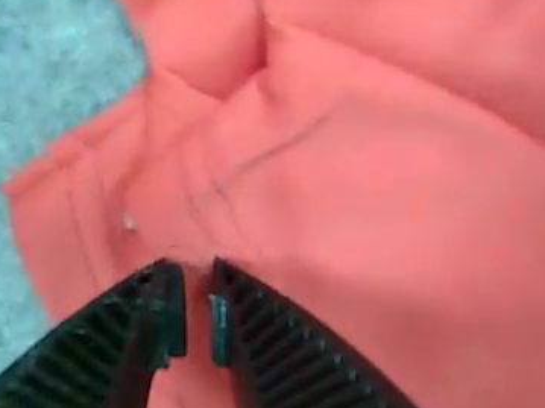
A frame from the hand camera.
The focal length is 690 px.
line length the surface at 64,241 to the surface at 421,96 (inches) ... 2.7
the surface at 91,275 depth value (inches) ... 5.0
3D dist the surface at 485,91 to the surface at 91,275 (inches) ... 3.1
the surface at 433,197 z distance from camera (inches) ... 5.1
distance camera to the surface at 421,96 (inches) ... 4.7
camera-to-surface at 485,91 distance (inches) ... 4.8
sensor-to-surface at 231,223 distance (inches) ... 5.0
